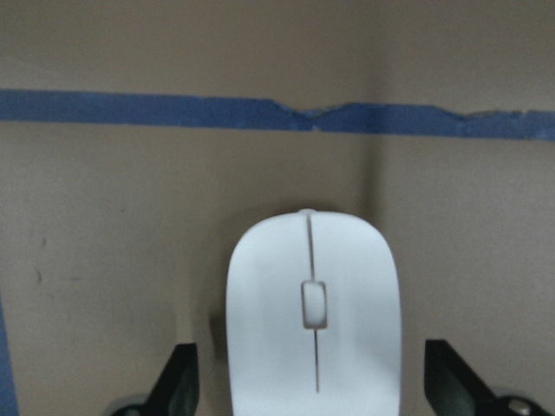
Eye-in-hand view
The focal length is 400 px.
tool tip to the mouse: 1.7 inches
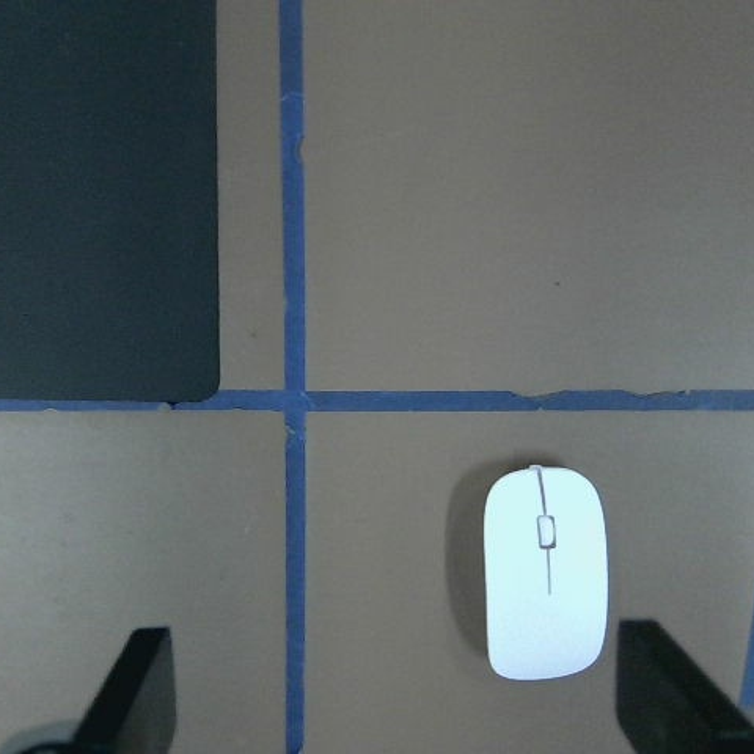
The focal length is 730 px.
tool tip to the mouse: 7.8 inches
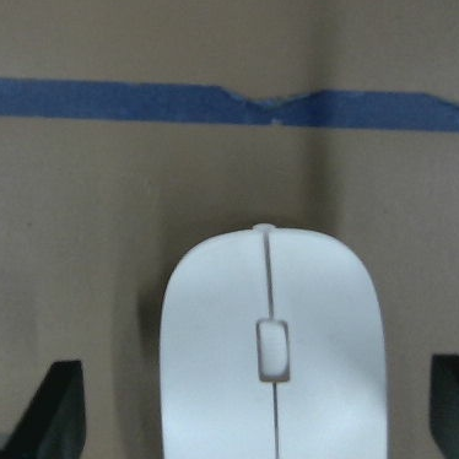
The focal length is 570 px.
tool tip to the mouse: 0.9 inches
